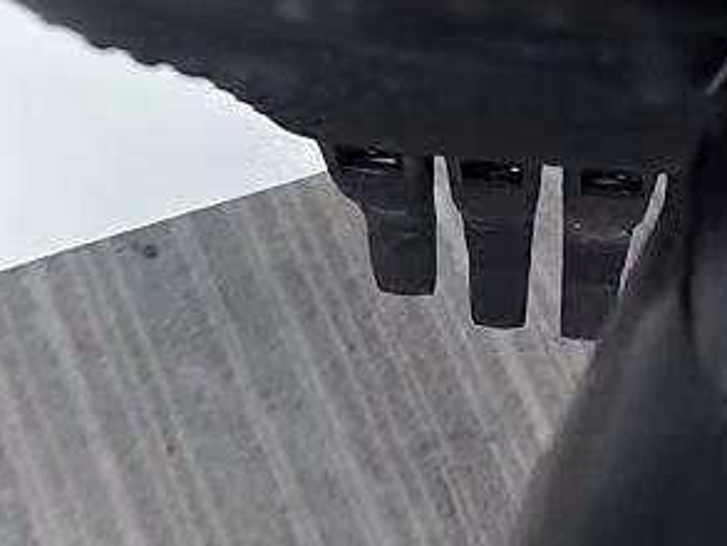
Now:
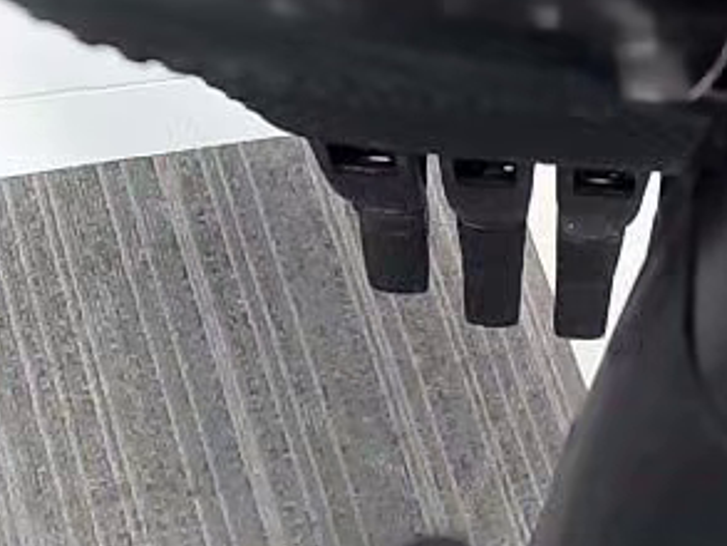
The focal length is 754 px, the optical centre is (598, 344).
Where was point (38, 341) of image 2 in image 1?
[339, 320]
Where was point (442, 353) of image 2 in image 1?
hidden
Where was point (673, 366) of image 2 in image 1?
on the gripper
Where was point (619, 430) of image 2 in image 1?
on the gripper
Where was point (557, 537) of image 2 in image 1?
on the gripper
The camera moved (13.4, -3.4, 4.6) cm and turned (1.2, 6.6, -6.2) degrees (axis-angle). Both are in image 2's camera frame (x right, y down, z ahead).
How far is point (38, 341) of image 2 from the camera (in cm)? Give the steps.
Match in image 1: (339, 320)
Lens distortion: small
Corrected for the turn = (339, 320) rotated by (-1.2, -6.6, 6.2) degrees = (241, 301)
Disparity in x = 241 - 38 = 203 px
Pixels from centre = 241 - 598 = -357 px
Depth = (focal length * move right - pixels from centre * move ahead) / disparity = (754 * 13.4 - (-357) * 4.6) / 203 = (10103.6 - (-1642.2)) / 203 = 11745.8 / 203 = 57.9 cm
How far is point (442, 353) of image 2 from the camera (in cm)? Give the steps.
Match in image 1: hidden, so can't triangulate
Estimated depth ~ 68.1 cm
